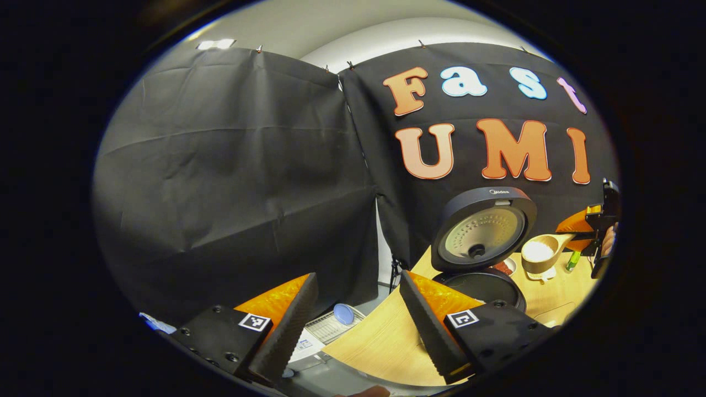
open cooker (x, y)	(480,259)
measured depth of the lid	28.2 centimeters
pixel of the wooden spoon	not in this picture
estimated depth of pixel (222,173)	42.3 centimeters
